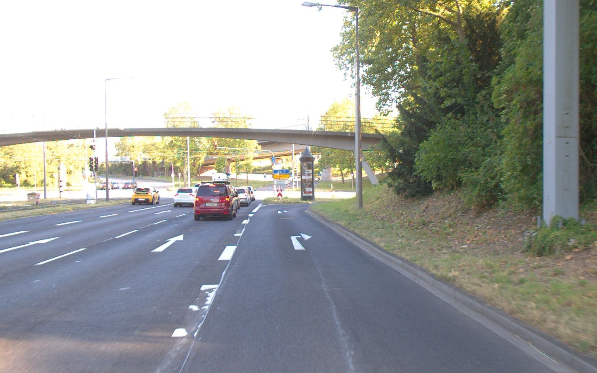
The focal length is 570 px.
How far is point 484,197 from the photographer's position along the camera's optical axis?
611 inches

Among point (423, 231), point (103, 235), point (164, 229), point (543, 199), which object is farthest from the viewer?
point (164, 229)

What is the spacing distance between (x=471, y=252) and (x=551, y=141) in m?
2.54

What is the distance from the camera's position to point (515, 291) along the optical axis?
7.01 metres

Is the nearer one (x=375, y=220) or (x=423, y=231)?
(x=423, y=231)

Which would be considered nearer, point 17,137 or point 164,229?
point 164,229

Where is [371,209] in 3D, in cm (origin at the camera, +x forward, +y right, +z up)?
(2657, 343, -102)

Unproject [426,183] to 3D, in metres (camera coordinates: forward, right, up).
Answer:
(23.74, 5.40, 0.12)

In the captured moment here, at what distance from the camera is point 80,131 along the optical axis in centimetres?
5460

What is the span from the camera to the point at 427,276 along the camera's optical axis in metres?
9.22

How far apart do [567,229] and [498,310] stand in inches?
147

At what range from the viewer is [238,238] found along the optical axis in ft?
55.6

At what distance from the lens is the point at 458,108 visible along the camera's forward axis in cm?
2235

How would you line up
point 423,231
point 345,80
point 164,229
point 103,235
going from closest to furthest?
point 423,231 → point 103,235 → point 164,229 → point 345,80

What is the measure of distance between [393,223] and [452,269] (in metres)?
9.45

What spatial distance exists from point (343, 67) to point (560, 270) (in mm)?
39680

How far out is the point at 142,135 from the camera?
5481 centimetres

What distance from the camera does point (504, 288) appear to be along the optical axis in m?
7.16

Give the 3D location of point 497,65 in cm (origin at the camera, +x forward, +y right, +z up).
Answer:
(2345, 828, 482)

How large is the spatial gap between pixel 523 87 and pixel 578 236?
4.00 m

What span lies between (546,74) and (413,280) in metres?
4.29

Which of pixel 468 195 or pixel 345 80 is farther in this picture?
pixel 345 80

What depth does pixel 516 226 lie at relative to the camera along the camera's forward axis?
12.8 m
